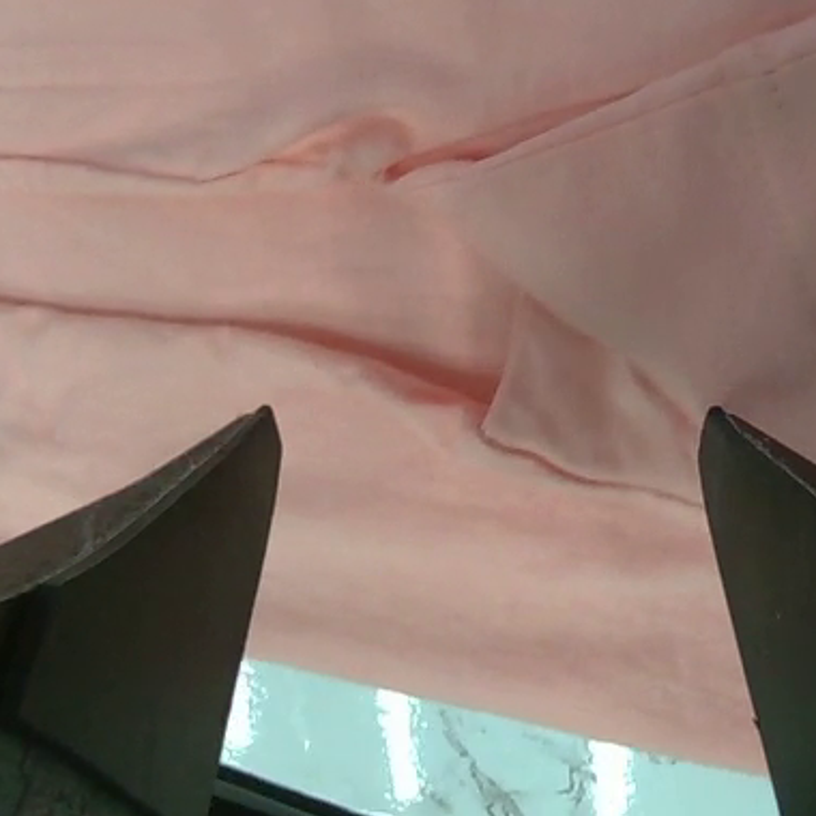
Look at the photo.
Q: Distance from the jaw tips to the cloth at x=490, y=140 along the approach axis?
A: around 0.061 m
